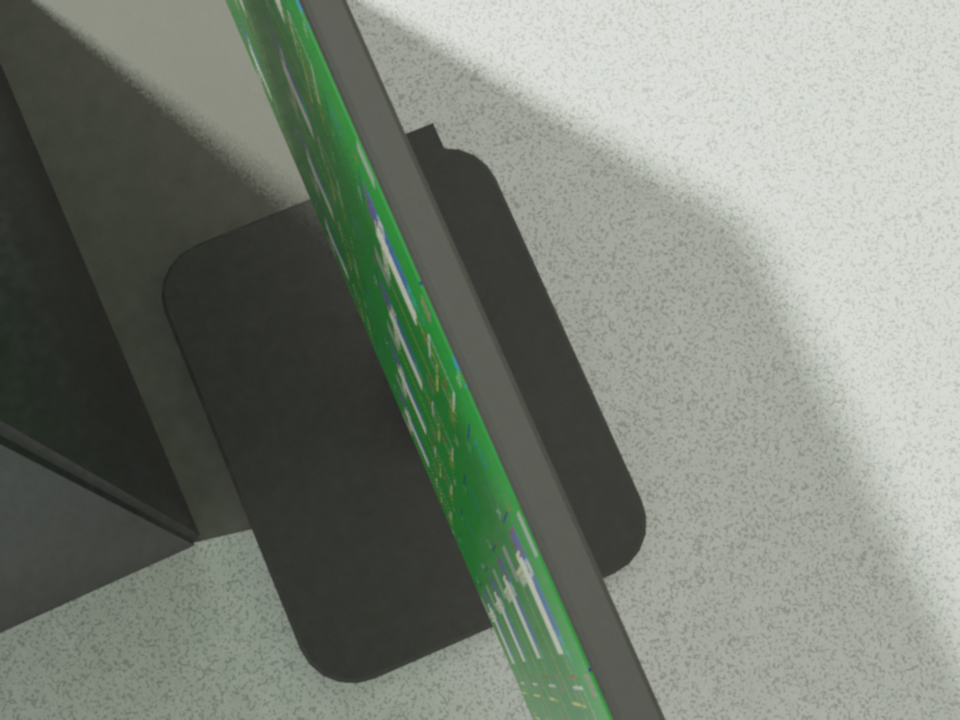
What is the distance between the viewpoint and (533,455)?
0.28 metres

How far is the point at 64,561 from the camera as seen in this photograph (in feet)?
1.95

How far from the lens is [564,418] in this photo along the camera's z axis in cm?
70.9

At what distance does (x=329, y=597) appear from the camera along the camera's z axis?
2.263 feet

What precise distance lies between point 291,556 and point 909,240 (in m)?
0.33

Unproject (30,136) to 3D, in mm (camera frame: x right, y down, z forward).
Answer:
(-217, -108, 737)

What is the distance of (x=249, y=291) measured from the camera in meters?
0.72

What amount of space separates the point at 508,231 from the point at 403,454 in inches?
4.64

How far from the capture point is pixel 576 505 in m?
0.70

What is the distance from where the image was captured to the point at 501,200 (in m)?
0.73

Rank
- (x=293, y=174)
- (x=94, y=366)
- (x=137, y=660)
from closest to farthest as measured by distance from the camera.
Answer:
(x=94, y=366) → (x=137, y=660) → (x=293, y=174)

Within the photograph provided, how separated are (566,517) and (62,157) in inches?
20.73

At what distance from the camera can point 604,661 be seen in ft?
0.90

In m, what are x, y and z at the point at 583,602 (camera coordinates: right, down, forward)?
(0.019, 0.044, 0.275)

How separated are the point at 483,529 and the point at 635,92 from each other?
39.2cm

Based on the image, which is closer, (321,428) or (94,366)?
(94,366)
